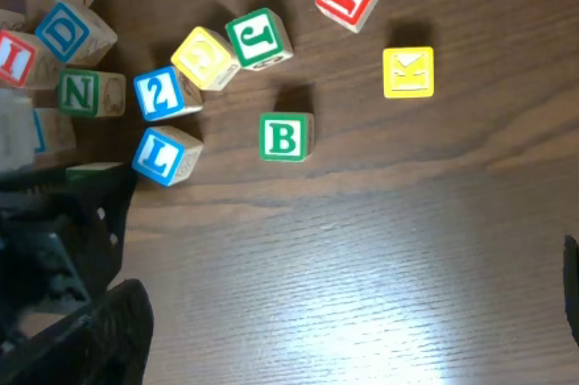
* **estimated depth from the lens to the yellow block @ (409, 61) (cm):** 26
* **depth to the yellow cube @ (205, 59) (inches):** 11
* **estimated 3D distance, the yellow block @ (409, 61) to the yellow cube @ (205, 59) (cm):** 13
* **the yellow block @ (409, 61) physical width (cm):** 3
